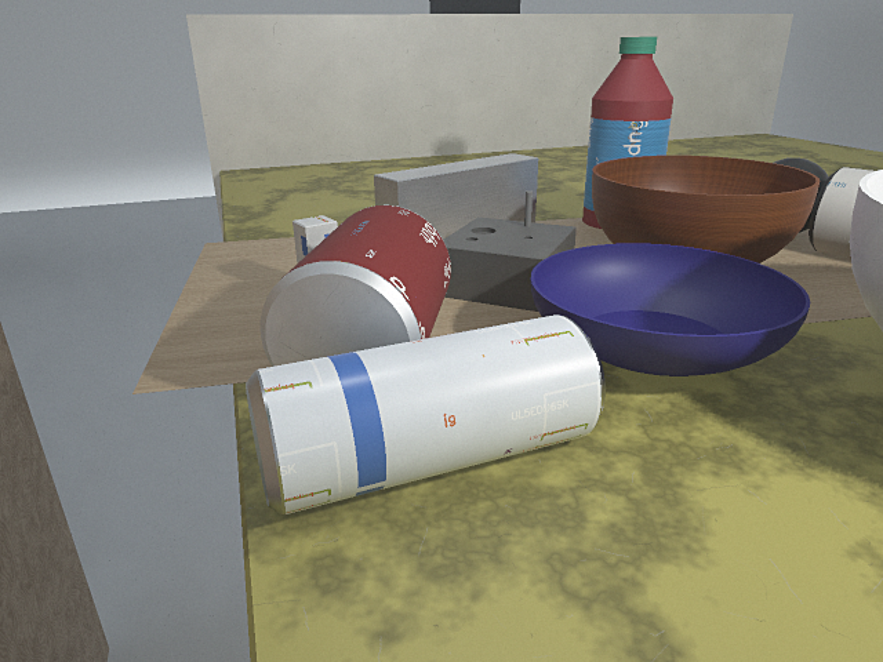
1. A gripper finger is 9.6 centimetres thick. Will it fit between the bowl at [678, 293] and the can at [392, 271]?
no
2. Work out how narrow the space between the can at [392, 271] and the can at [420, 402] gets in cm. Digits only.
0.5
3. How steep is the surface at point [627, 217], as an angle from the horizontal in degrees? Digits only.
79
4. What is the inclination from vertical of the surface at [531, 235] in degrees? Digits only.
90
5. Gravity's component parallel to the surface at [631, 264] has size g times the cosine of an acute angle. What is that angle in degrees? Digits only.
24
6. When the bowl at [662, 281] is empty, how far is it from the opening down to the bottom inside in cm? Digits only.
3.4
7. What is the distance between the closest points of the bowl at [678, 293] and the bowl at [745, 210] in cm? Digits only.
2.3
